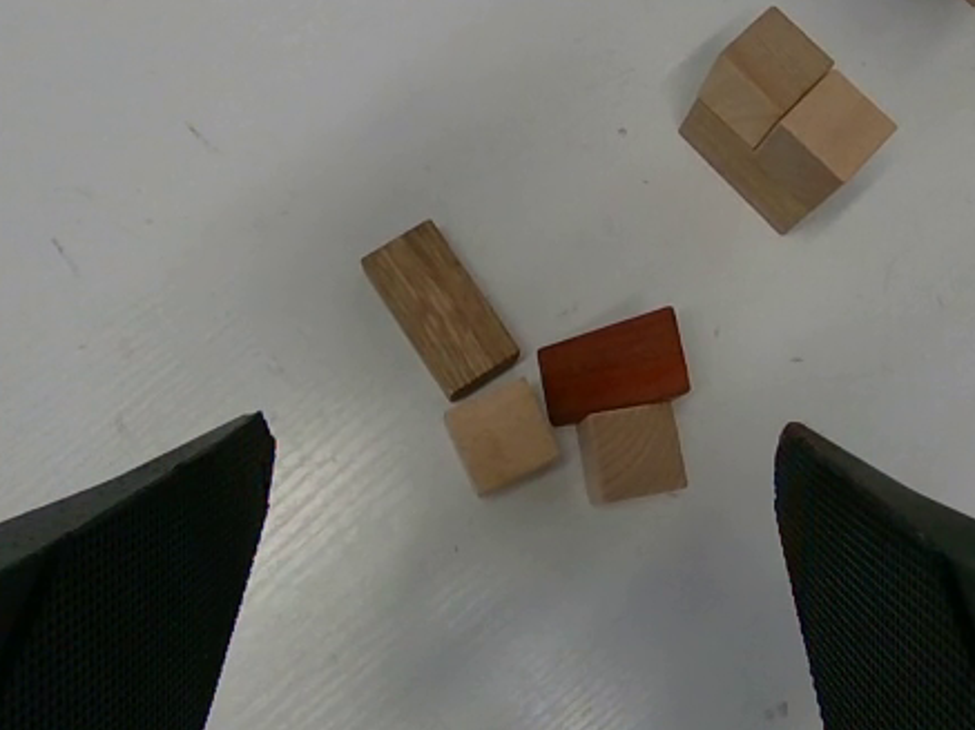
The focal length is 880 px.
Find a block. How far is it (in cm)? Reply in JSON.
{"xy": [418, 277], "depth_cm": 31.2}
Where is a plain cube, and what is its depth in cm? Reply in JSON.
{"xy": [503, 438], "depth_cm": 28.9}
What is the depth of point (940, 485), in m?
0.33
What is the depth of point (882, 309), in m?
0.34
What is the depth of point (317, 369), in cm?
31.5
